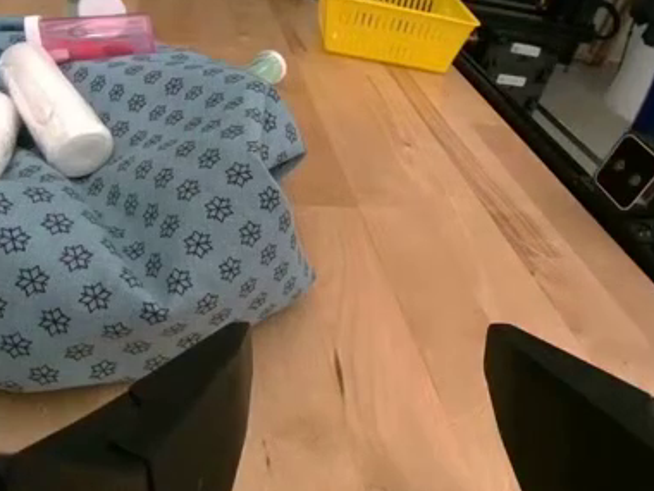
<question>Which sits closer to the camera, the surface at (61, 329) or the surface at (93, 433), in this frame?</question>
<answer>surface at (93, 433)</answer>
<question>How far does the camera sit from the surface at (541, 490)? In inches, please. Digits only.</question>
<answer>3.4</answer>
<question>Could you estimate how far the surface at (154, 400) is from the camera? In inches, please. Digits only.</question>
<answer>2.8</answer>
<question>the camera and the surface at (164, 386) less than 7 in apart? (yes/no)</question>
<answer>Yes.</answer>
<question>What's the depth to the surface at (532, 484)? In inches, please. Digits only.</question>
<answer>3.5</answer>
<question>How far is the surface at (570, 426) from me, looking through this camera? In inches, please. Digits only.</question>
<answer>3.0</answer>
